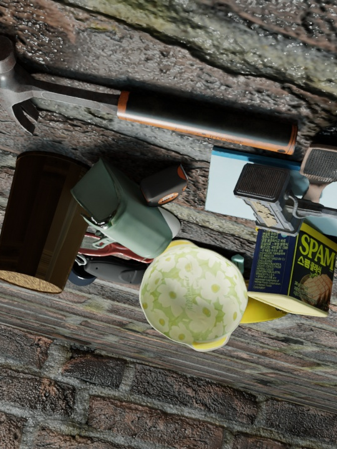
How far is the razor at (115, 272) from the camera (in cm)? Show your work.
Opposite edges: (84, 265), (143, 276)
Real size across the view ≈ 11.6 cm
Apparent size = sqrt((143 - 84)^2 + (276 - 265)^2) = 60 px
Focal length ≈ 570 px
Depth = focal length * real size / apparent size = 570 * 11.6 / 60 = 110.2 cm
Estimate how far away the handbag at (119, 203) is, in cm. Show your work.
Opposite edges: (80, 178), (164, 250)
Real size across the view ≈ 14.4 cm
Apparent size = sqrt((164 - 80)^2 + (250 - 178)^2) = 111 px
Depth = focal length * real size / apparent size = 570 * 14.4 / 111 = 73.9 cm
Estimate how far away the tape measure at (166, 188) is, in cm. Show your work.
Opposite edges: (143, 196), (187, 176)
Real size across the view ≈ 6.1 cm
Apparent size = sqrt((187 - 143)^2 + (196 - 176)^2) = 48 px
Depth = focal length * real size / apparent size = 570 * 6.1 / 48 = 72.4 cm
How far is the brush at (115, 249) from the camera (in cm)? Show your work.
Opposite edges: (83, 238), (152, 261)
Real size across the view ≈ 13.6 cm
Apparent size = sqrt((152 - 83)^2 + (261 - 238)^2) = 73 px
Depth = focal length * real size / apparent size = 570 * 13.6 / 73 = 106.2 cm
